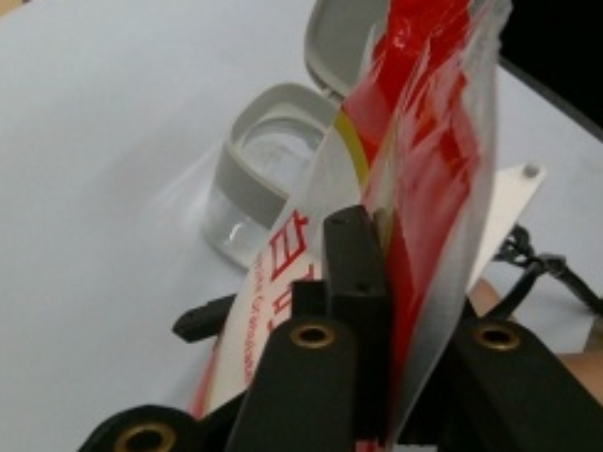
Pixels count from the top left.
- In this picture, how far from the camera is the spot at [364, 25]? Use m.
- approx. 0.29 m
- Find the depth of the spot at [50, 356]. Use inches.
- approx. 12 in
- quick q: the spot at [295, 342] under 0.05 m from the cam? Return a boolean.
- false
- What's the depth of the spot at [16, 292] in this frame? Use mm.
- approx. 316 mm
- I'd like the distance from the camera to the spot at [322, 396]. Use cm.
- approx. 6 cm
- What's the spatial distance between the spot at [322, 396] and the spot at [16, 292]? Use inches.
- approx. 12 in
